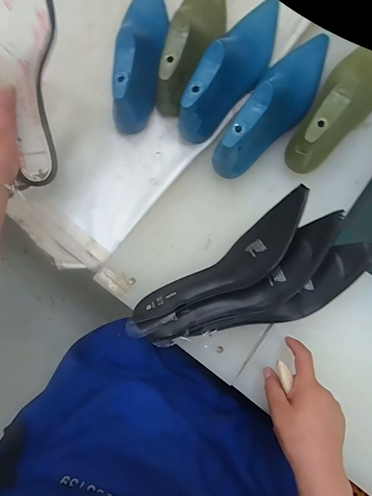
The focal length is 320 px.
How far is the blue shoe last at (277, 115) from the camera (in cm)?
48.8
